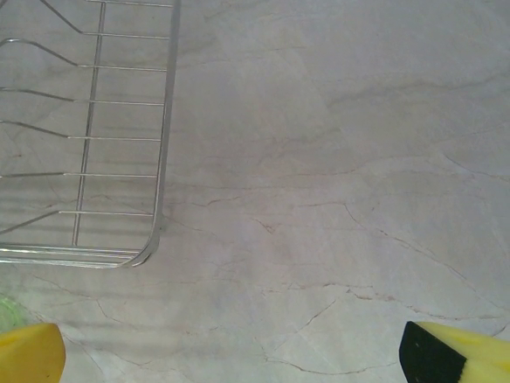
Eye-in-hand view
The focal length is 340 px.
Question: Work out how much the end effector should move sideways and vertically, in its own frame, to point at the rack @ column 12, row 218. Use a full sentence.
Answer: The gripper should go 18.4 cm to the left and 6.1 cm down.

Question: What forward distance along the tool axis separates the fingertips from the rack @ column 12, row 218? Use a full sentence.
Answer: Counting only the direction the gripper points, the rack @ column 12, row 218 is ahead of the jaw tips by 18.8 cm.

